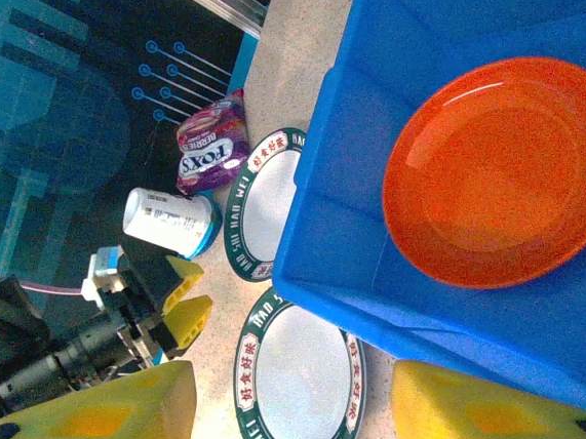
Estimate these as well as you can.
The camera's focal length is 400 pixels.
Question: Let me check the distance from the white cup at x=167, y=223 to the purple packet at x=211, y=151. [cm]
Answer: It comes to 11.6 cm.

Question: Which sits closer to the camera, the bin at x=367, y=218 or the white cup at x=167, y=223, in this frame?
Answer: Looks like the bin.

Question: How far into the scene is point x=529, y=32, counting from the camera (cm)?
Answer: 27.9 cm or so.

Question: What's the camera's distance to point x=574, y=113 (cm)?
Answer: Maybe 23.3 cm.

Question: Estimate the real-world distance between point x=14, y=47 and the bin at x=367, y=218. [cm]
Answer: Roughly 51.2 cm.

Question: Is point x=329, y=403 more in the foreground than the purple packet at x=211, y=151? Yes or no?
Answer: yes

